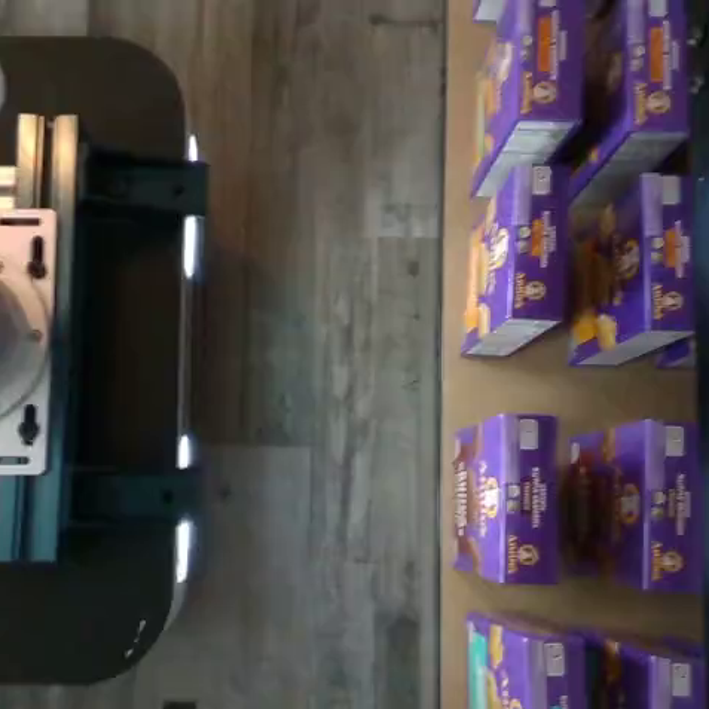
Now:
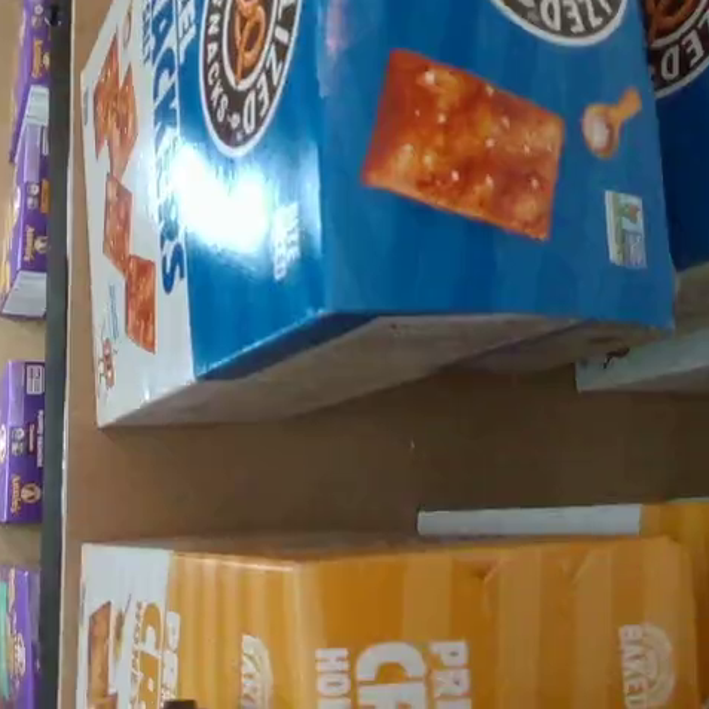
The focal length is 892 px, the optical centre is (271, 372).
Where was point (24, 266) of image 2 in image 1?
[515, 315]
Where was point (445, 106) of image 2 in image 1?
out of view
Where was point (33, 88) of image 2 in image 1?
[521, 126]
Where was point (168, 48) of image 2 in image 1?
out of view
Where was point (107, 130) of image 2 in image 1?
out of view
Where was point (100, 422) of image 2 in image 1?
out of view
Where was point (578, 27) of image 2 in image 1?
out of view
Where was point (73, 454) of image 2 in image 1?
out of view
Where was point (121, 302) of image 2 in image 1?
out of view
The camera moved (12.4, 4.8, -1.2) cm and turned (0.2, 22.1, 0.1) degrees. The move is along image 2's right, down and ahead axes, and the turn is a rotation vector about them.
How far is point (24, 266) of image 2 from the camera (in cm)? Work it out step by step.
Match in image 1: (515, 315)
Lens distortion: small
Without the rotation = (515, 315) rotated by (-0.2, -22.1, -0.1) degrees = (165, 320)
Disparity in x = 165 − 24 = 141 px
Pixels from centre = 165 − 271 = -106 px
Depth = (focal length × move right − pixels from centre × move ahead) ÷ disparity = (892 × 12.4 − (-106) × (-1.2)) ÷ 141 = (11060.8 − 127.2) ÷ 141 = 10933.6 ÷ 141 = 77.5 cm
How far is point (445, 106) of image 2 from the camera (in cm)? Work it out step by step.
Match in image 1: out of view, so can't triangulate
Depth ≈ 15.1 cm
